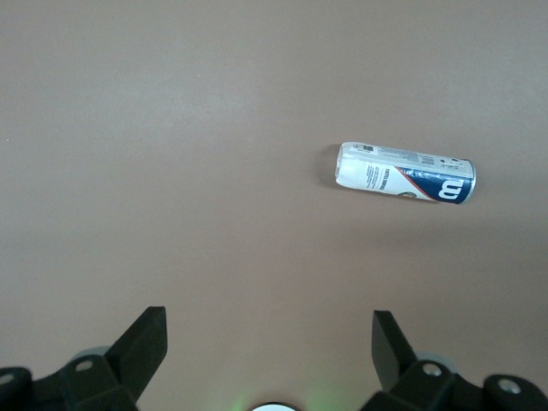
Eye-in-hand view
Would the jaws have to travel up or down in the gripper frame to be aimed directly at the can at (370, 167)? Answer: up
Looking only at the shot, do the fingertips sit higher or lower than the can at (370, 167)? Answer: lower
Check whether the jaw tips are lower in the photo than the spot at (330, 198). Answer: yes
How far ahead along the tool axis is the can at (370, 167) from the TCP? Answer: 38.7 cm
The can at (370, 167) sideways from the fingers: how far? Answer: right 13.2 cm
